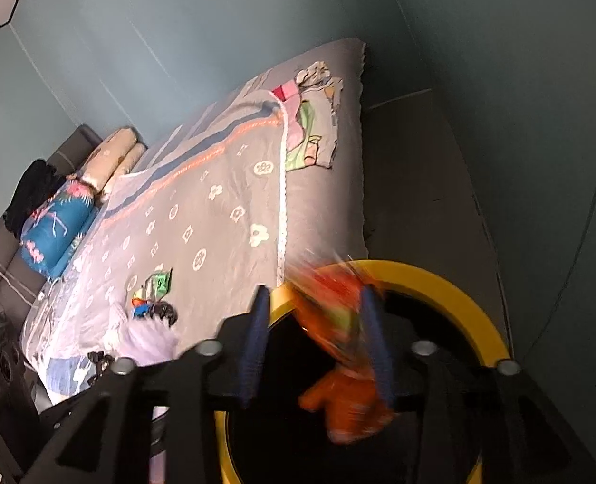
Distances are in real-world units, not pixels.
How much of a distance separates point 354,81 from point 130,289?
3.361 feet

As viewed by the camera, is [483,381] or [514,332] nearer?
[483,381]

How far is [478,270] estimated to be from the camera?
0.707 m

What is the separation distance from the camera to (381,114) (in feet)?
4.826

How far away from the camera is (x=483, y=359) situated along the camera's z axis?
0.525 feet

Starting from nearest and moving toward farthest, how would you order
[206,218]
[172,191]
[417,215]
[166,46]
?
[206,218], [172,191], [417,215], [166,46]

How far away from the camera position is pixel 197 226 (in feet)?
2.102

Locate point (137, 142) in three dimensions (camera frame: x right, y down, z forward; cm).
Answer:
(-138.5, -81.1, 210.7)

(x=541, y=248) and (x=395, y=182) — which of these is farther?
(x=395, y=182)

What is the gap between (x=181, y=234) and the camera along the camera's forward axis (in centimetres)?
66.5

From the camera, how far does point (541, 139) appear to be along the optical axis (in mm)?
229

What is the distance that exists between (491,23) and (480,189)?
0.655 meters

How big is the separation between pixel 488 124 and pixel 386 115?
1.094m

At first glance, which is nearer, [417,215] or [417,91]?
[417,215]

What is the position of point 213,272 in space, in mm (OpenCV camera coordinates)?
(-150, 55, 500)

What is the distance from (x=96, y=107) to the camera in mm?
1868

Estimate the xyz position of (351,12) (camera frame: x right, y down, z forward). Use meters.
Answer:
(0.258, -1.179, 1.142)

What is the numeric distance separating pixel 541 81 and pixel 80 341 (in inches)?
43.63

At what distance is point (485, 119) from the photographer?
0.465m

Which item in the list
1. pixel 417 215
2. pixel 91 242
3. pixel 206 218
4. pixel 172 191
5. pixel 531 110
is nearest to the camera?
pixel 531 110

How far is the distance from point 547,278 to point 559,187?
6.24 inches

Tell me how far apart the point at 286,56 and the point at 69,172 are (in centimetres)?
202.0

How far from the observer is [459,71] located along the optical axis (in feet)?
1.750
